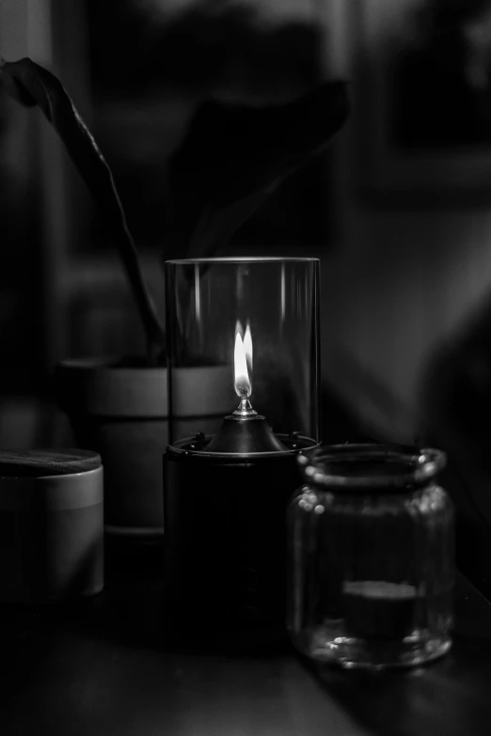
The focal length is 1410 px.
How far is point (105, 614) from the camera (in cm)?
82.4
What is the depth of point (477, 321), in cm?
102.3
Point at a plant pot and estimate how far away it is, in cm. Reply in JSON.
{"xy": [121, 437], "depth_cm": 92.4}
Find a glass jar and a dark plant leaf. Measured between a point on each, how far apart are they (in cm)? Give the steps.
Glass jar: at (371, 557), depth: about 75.8 cm
Dark plant leaf: at (243, 163), depth: about 96.1 cm
Offset in the image plane: about 25.2 cm
Depth offset = 96.1 - 75.8 = 20.3 cm
Straight-line distance = sqrt(offset in the image plane^2 + depth offset^2) = sqrt(25.2^2 + 20.3^2) = 32.4 cm
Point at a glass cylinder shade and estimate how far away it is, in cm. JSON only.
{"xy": [243, 344], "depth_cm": 88.0}
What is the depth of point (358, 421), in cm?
102.9
